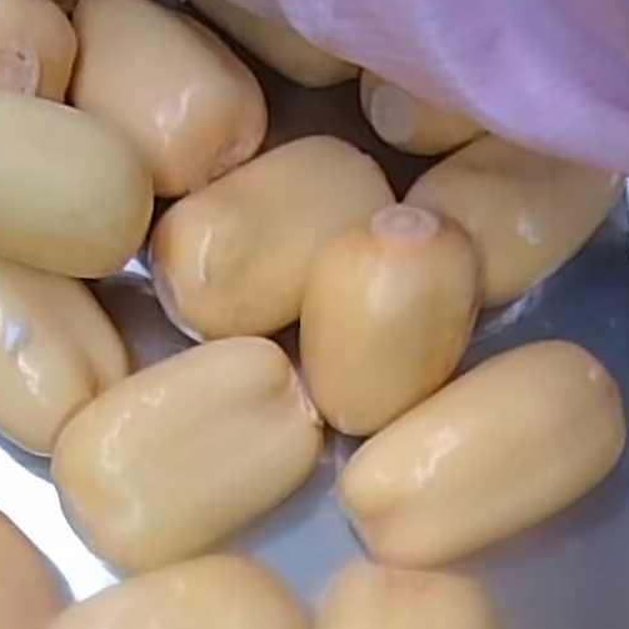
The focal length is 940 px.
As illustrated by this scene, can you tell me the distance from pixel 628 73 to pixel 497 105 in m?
0.043

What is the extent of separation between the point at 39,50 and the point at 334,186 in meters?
0.157

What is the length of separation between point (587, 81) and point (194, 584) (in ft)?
0.827

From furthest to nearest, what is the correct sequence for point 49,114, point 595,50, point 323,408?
point 323,408, point 49,114, point 595,50

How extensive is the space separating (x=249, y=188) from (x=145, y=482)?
16.3 centimetres

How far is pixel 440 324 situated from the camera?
43.5cm

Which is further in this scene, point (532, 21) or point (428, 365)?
point (428, 365)

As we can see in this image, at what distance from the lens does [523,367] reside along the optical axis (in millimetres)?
463

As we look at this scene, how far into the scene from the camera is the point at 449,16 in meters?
0.351

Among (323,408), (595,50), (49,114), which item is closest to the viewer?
(595,50)

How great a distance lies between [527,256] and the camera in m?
0.489

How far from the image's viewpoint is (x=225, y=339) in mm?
451

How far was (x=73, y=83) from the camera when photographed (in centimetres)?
48.9

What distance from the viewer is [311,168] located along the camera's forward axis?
19.61 inches

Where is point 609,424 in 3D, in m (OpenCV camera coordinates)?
(0.137, 0.053, 0.459)

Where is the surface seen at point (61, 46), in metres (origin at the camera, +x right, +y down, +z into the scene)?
(-0.124, -0.130, 0.470)

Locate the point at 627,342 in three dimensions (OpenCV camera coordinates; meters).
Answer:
(0.172, 0.017, 0.554)

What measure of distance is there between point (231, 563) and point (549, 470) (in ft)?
0.501

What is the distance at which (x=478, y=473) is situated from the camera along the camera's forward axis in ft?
1.437

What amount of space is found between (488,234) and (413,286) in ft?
0.269

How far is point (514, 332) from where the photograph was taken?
562 millimetres

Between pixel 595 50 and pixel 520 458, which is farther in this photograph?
pixel 520 458

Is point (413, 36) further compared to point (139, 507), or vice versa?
point (139, 507)
